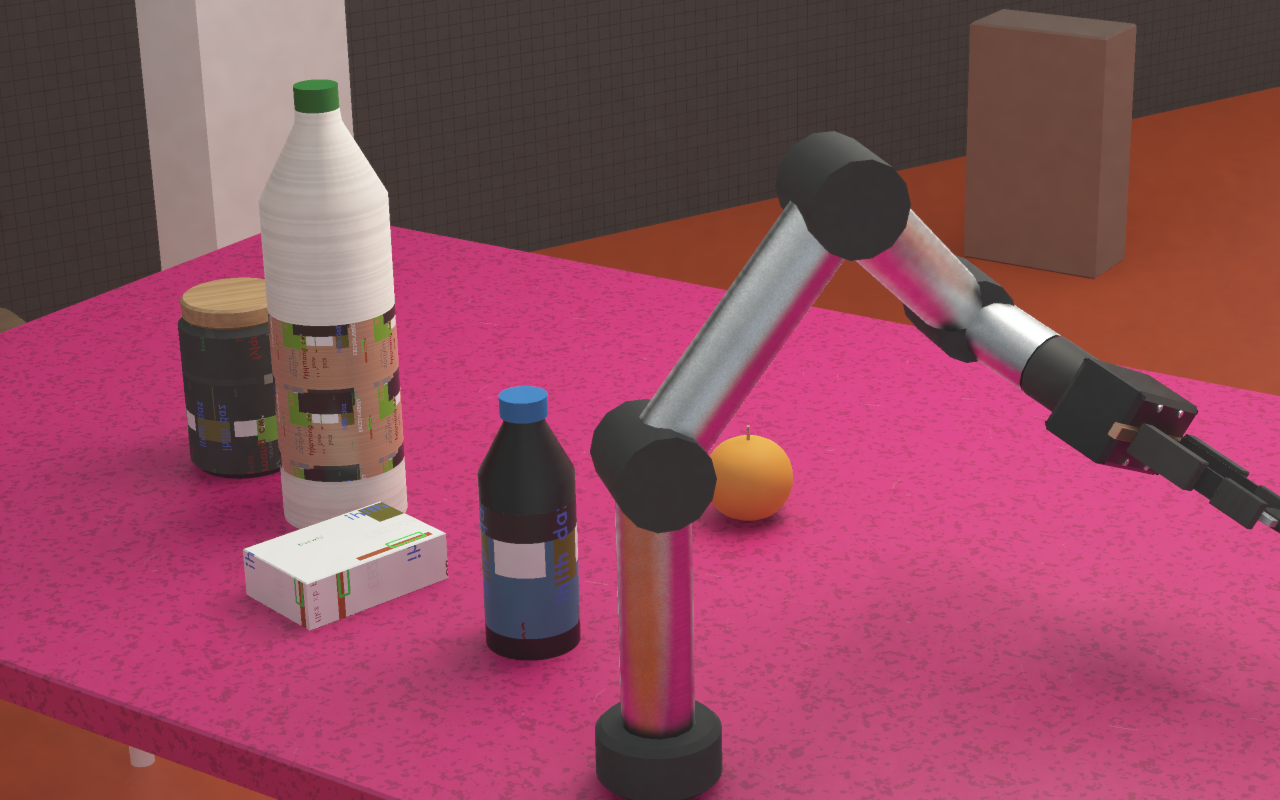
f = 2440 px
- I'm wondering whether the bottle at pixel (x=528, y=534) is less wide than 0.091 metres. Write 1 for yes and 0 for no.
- 1
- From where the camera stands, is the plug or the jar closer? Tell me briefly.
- the plug
